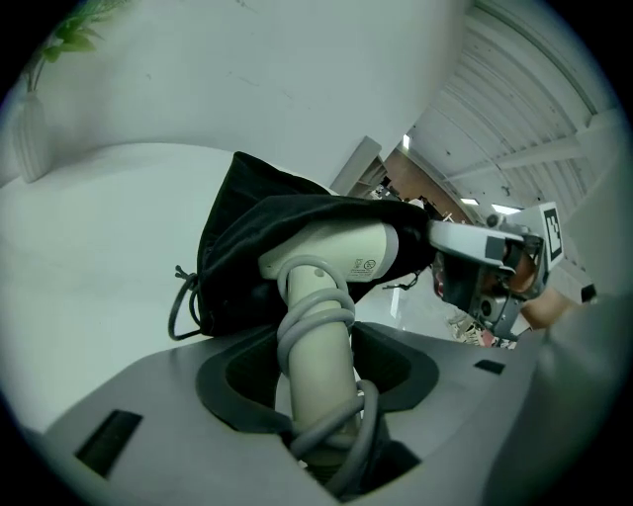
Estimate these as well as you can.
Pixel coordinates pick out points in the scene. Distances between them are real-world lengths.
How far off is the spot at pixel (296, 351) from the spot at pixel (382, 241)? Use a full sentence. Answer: Taking depth into account, the spot at pixel (382, 241) and the spot at pixel (296, 351) are 89 millimeters apart.
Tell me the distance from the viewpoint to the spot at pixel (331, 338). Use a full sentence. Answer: As far as I can tell, the spot at pixel (331, 338) is 71 millimeters from the camera.
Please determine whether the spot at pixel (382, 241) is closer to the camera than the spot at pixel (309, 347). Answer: No
